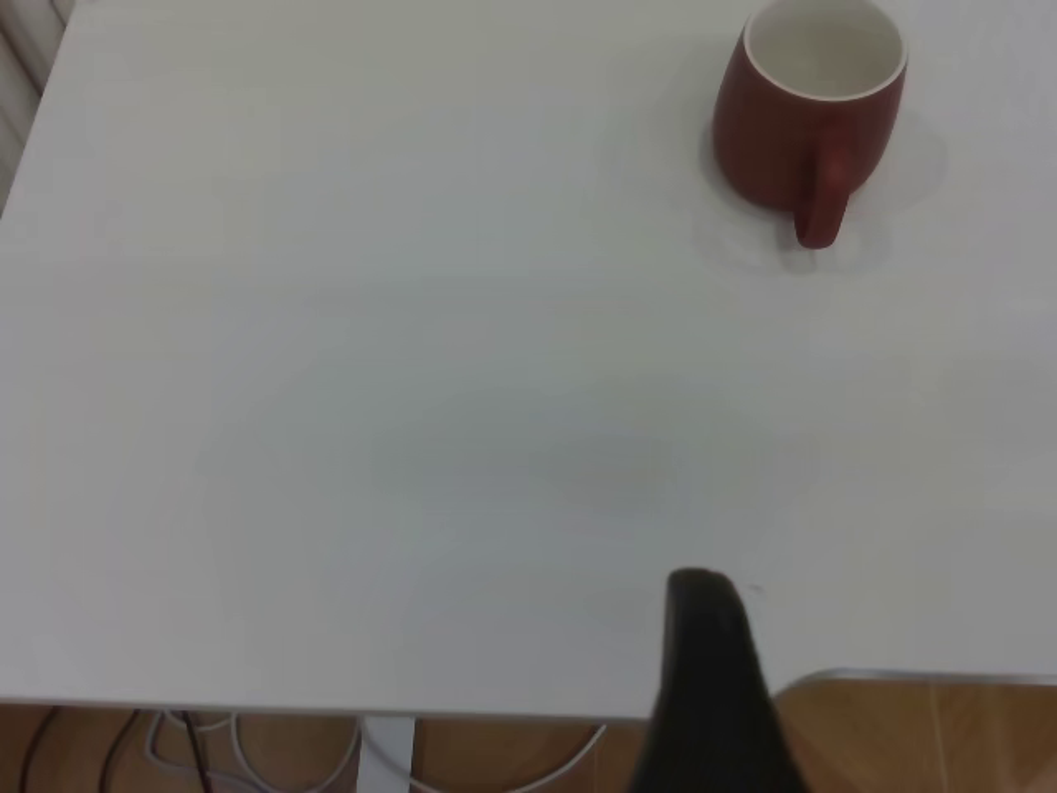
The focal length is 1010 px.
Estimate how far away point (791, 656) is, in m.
0.463
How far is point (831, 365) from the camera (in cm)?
52.5
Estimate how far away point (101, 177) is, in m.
0.588
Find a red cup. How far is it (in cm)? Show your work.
Pixel: (813, 99)
Opposite edges: (723, 78), (886, 143)
Span in pixels = √((886 − 723)² + (143 − 78)²) = 175 px
Real span ≈ 9.2 cm
Distance from the camera = focal length × real span ÷ span in pixels = 1010 × 9.2 ÷ 175 = 53.1 cm
